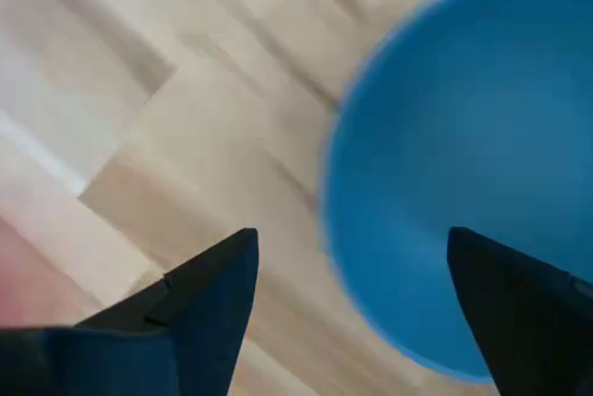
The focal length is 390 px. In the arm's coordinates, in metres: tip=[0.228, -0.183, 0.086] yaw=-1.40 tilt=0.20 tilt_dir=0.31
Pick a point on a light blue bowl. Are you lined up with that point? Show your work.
Light blue bowl: at (520, 132)
Spot straight below the gripper: (352, 210)
Offset right in the picture ~ 0.077 m
Offset up in the picture ~ 0.028 m
Picture right, in the arm's axes = (cos(yaw), sin(yaw)) = (cos(-1.40), sin(-1.40)) = (0.170, -0.985)
Picture up, in the arm's axes = (-sin(yaw), cos(yaw)) = (0.985, 0.170)
Move = offset right * picture right + offset up * picture up = 0.077 * (0.170, -0.985) + 0.028 * (0.985, 0.170) = (0.041, -0.071) m
New position = tip + move = (0.228, -0.183) + (0.041, -0.071) = (0.269, -0.254) m
Distance to move = sqrt(0.041**2 + (-0.071)**2) = 0.082 m
Lined up (within 0.02 m)? 0.082 >= 0.02, so no
